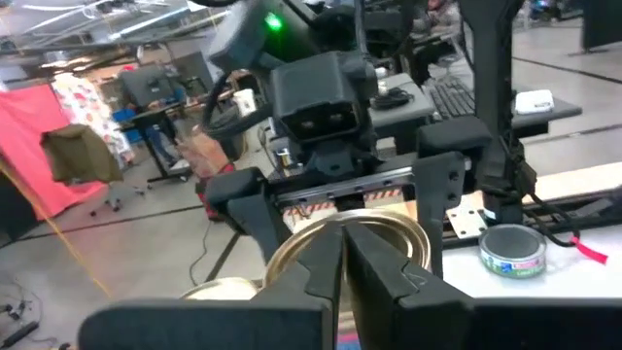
**Question:** Depth estimate for the point at column 564, row 188, please. In m, please. Just the number.
**Answer:** 0.57

**Question:** In this picture, how far from the camera is the point at column 594, row 20 (m)? Just the number.
**Answer:** 3.59

**Question:** Camera distance of the point at column 170, row 83 (m)? Just the number.
**Answer:** 3.82

**Question:** Please estimate how far the point at column 38, row 20 lies from the point at column 328, row 275. In m, please. Just the number.
**Answer:** 5.63

**Question:** between the point at column 66, row 148 and the point at column 23, row 18 which is further from camera
**Answer:** point at column 23, row 18

**Question:** How far is the point at column 328, row 275 from where the picture was taken (m)? Just the number.
**Answer:** 0.07

